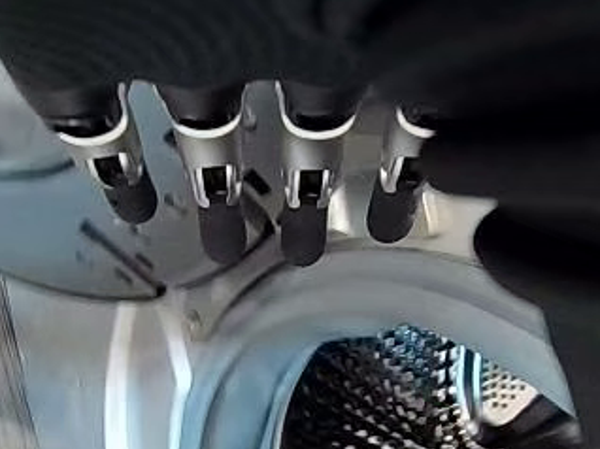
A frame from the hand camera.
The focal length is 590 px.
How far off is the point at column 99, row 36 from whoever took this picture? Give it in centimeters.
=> 8.1 centimeters
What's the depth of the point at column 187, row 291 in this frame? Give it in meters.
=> 0.305 meters
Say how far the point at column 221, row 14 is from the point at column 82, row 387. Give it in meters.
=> 0.418 meters
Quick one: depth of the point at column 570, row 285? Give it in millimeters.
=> 62 millimeters
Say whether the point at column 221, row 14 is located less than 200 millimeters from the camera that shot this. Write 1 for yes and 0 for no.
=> 1
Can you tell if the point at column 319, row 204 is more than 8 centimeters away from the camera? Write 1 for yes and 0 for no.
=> 1
